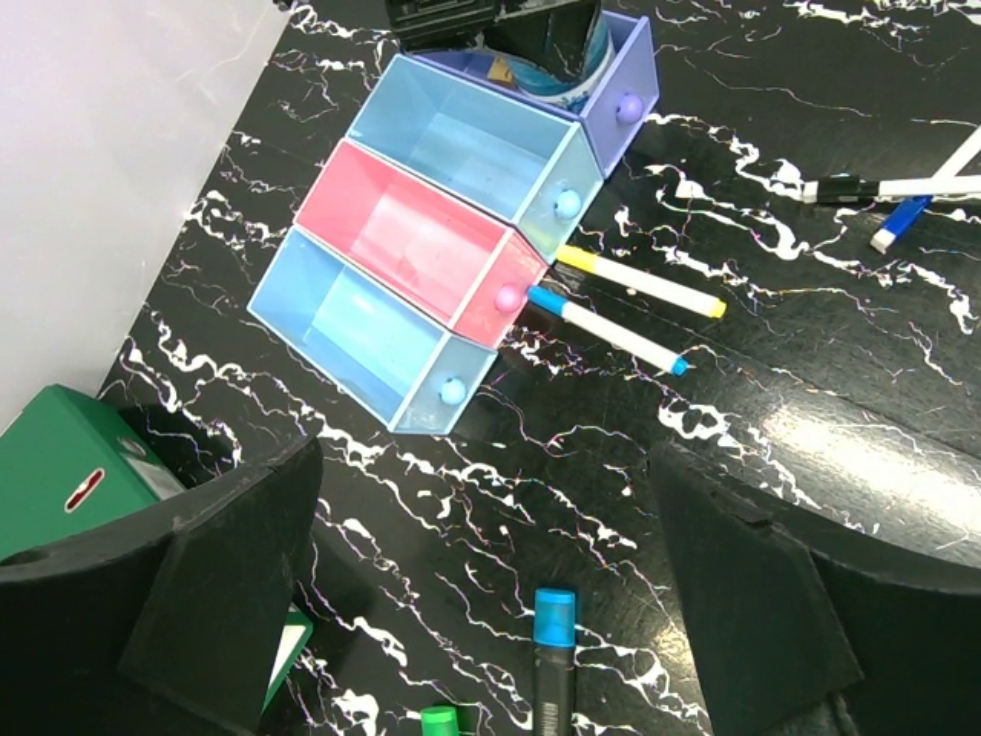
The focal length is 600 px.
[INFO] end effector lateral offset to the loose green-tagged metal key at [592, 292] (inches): loose green-tagged metal key not found
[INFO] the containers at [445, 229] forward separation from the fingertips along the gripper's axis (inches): 12.3
